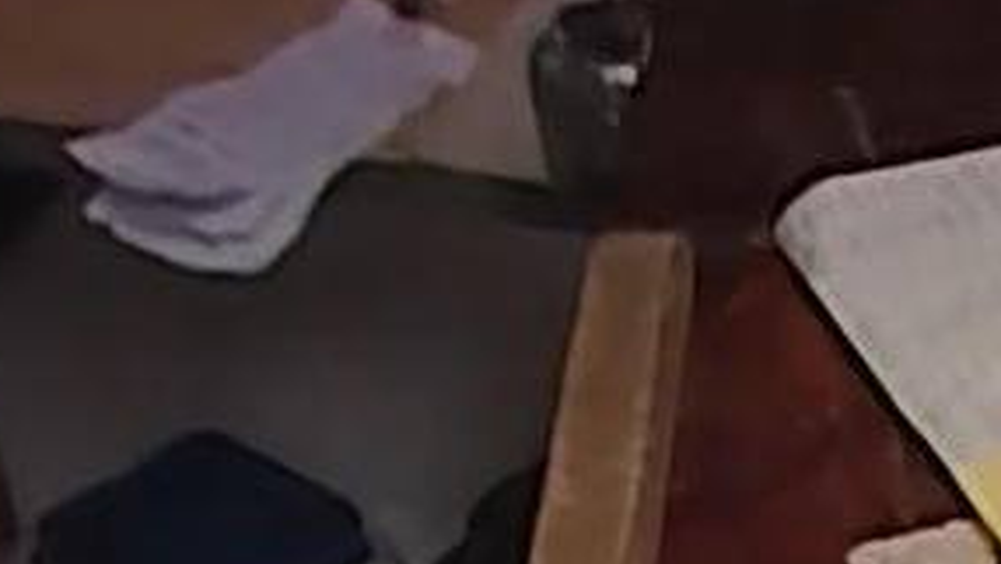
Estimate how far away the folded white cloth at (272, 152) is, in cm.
122.2
